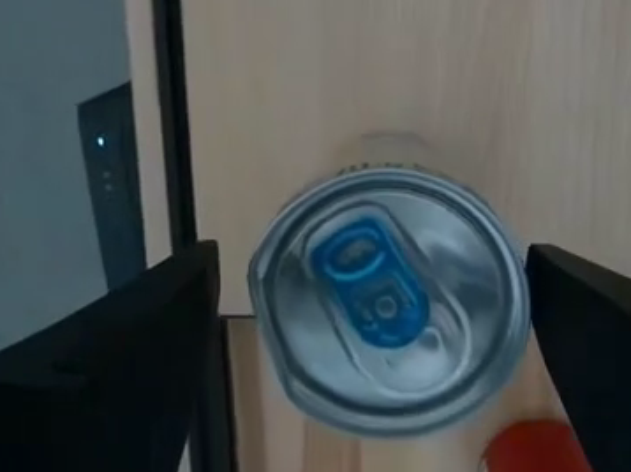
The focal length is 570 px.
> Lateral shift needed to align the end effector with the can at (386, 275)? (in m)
0.001 m to the left.
